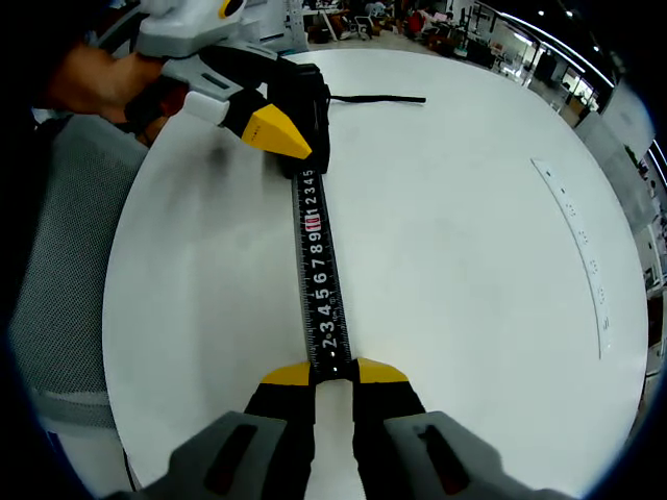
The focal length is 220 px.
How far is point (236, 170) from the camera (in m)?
0.192
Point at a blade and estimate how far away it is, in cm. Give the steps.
Position in the image: (315, 270)
Edge pixels: (299, 277), (337, 271)
Size in the image = sqrt((337 - 299)^2 + (277 - 271)^2) = 38 px
True size: about 2.3 cm
Distance = focal length * true size / size in the image = 220 * 2.3 / 38 = 13.3 cm
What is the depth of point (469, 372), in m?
0.117
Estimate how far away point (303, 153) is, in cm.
13.9
